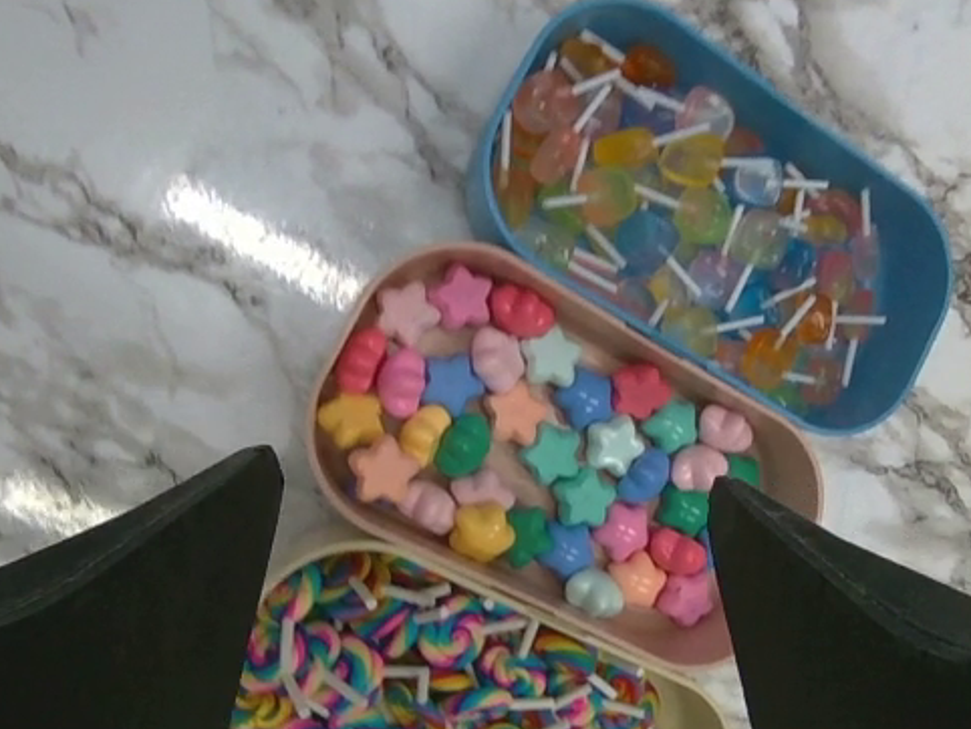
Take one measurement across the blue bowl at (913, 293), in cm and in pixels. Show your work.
True size ≈ 18.9 cm
Edge pixels: (510, 85), (932, 340)
Size in the image = √((932 - 510)² + (340 - 85)²) = 493 px
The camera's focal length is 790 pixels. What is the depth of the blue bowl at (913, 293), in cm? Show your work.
Distance from the camera = focal length × true size / size in the image = 790 × 18.9 / 493 = 30.3 cm
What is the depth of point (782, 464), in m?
0.313
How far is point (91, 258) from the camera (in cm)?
26.7
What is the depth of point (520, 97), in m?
0.279
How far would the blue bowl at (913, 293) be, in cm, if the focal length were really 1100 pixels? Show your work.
Distance from the camera = focal length × true size / size in the image = 1100 × 18.9 / 493 = 42.2 cm
